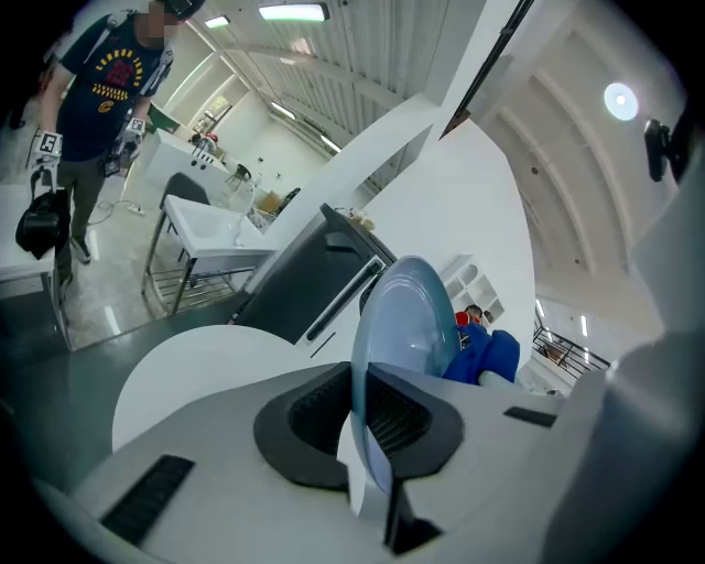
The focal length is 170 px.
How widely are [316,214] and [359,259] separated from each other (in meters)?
0.641

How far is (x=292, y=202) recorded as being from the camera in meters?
1.148

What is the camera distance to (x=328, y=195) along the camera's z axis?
1131 mm

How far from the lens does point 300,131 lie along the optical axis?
11.958ft

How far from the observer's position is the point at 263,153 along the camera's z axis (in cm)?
409.8

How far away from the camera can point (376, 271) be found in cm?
77.1

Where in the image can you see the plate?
[401,320]

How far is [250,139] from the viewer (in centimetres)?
354.4

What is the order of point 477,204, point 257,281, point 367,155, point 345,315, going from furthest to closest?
point 477,204
point 257,281
point 367,155
point 345,315

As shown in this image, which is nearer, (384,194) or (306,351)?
(306,351)

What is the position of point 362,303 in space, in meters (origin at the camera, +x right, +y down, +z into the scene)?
(0.049, 0.107, 0.793)

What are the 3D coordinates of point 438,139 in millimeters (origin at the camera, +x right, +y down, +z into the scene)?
(1171, -1936, 1705)

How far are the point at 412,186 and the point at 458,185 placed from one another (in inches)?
25.64

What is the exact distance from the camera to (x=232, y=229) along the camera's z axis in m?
0.788

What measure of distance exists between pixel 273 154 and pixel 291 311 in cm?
563.4

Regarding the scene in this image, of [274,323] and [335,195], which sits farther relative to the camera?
[335,195]

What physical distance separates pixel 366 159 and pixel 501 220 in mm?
2124

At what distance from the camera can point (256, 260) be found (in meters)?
1.101
